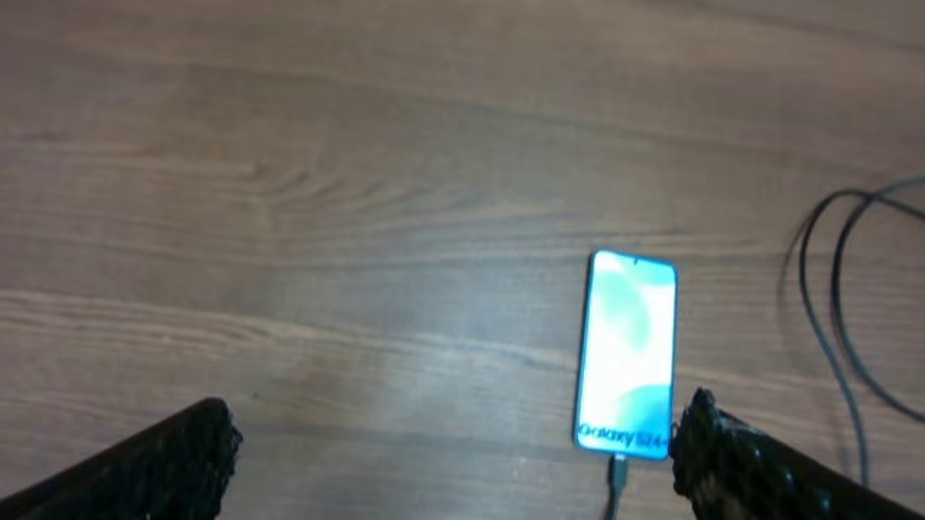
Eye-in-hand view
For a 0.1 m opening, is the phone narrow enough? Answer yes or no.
yes
